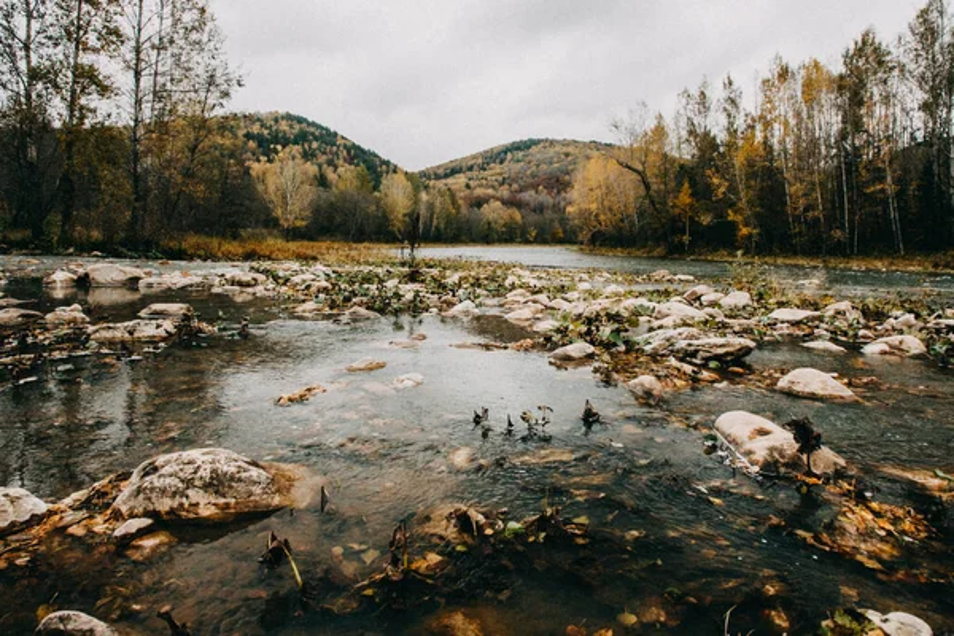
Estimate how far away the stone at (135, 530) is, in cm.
211.9
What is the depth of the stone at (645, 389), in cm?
437.9
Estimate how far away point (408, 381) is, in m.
4.578
